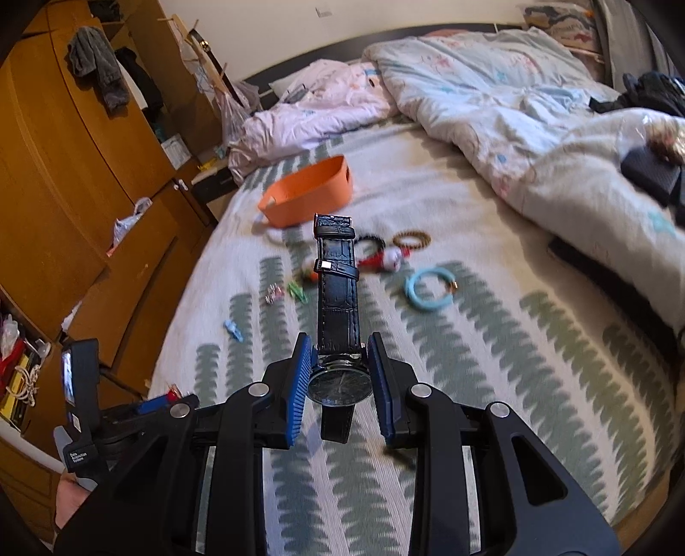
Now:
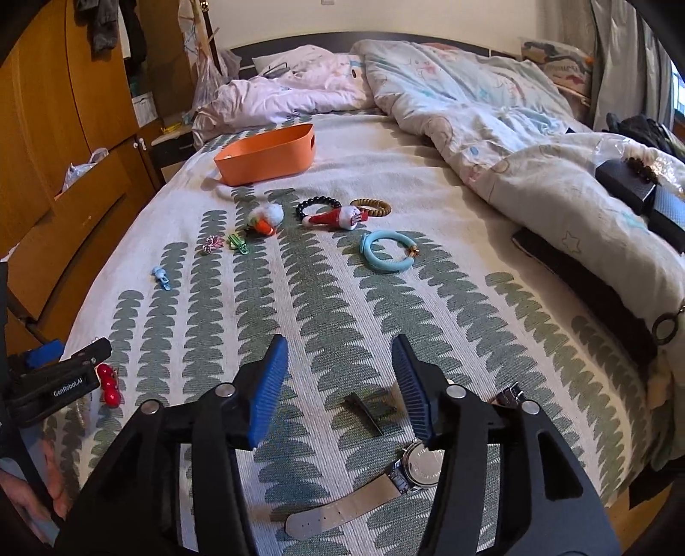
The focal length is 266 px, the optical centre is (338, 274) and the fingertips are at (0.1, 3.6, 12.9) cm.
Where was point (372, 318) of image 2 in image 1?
[418, 358]
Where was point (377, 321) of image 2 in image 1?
[423, 360]
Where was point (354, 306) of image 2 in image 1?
[403, 348]
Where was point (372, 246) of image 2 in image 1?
[415, 286]
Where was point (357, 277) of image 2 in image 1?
[404, 319]
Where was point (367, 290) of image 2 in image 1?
[413, 331]
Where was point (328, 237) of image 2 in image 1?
[376, 280]
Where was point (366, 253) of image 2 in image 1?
[410, 295]
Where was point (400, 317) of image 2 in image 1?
[441, 353]
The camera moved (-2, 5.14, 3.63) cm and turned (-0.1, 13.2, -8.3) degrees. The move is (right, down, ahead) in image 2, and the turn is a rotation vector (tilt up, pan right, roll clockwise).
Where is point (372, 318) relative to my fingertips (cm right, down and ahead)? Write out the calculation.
Match in image 1: (418, 358)
Lens distortion: too large to triangulate
Estimated depth: about 21.9 cm
Right of the camera = (x - centre x) * depth / focal length = (372 - 338) * 21.9 / 266 = 2.8 cm
Down from the camera = (y - centre y) * depth / focal length = (318 - 274) * 21.9 / 266 = 3.6 cm
From the fingertips = (right, down, depth) - fingertips = (2.8, 3.6, 21.9) - (0.1, 3.6, 12.9) = (2.7, 0.0, 9.0) cm
Would closing now pinch that exact spot? no
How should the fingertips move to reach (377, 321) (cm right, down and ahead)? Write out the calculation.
Match in image 1: (423, 360)
Lens distortion: too large to triangulate
Estimated depth: about 21.8 cm
Right of the camera = (x - centre x) * depth / focal length = (377 - 338) * 21.8 / 266 = 3.2 cm
Down from the camera = (y - centre y) * depth / focal length = (321 - 274) * 21.8 / 266 = 3.9 cm
From the fingertips = (right, down, depth) - fingertips = (3.2, 3.9, 21.8) - (0.1, 3.6, 12.9) = (3.1, 0.3, 8.9) cm
Would closing now pinch that exact spot? no
